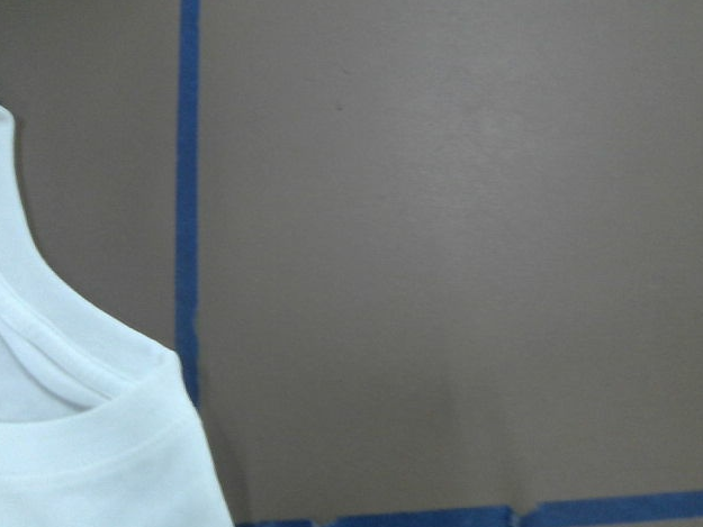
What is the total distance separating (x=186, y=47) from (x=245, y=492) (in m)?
0.212

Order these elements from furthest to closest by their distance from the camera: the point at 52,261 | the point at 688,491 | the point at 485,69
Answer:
the point at 485,69 → the point at 52,261 → the point at 688,491

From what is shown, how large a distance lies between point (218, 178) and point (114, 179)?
0.048 m

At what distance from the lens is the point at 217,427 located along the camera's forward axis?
209mm

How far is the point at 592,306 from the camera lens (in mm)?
226

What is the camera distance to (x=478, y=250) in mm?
233

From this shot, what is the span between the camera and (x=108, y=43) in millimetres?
263

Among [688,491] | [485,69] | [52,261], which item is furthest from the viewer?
[485,69]

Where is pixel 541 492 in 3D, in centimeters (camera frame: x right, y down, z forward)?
(7.5, 9.0, 20.4)

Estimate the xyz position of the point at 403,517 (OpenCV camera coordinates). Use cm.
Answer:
(2.0, 9.8, 20.0)

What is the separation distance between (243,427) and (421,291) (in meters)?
0.093

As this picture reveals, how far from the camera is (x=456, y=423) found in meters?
0.211

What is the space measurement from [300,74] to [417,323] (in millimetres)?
136

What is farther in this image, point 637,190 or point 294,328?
point 637,190

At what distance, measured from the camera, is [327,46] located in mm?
265

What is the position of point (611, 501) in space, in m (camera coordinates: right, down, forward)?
(0.102, 0.094, 0.203)

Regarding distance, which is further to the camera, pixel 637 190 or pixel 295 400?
pixel 637 190

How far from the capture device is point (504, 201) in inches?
9.46

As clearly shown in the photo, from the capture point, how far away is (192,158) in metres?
0.246

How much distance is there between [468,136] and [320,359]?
12.7cm

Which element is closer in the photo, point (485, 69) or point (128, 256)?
point (128, 256)

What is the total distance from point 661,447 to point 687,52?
0.199 metres

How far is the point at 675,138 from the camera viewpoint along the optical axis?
251mm
